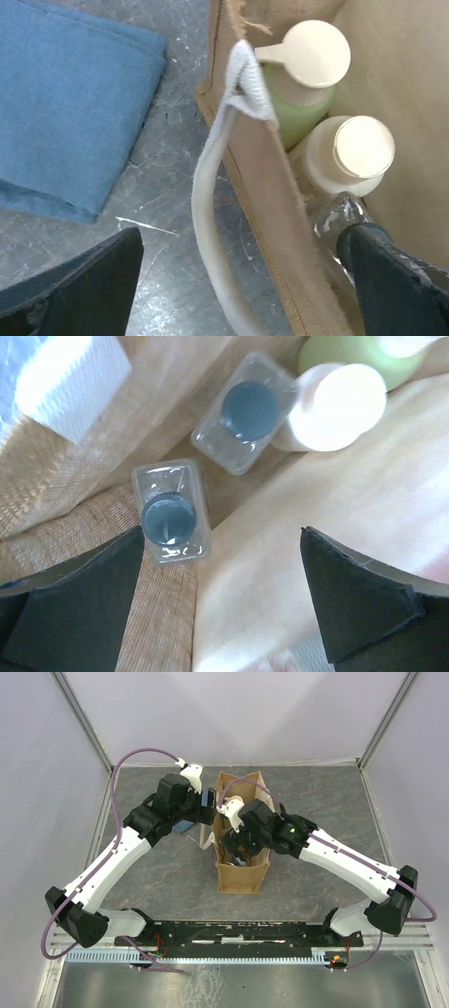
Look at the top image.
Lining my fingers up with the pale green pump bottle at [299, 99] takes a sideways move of 4.0cm to the right.
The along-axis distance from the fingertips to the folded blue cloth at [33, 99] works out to 22.7cm.
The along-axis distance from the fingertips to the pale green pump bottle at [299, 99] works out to 13.9cm.
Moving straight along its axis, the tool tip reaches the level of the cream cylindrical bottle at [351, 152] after 10.8cm.
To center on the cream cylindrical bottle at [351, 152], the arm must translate right.
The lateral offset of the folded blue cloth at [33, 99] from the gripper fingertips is 21.4cm to the left.
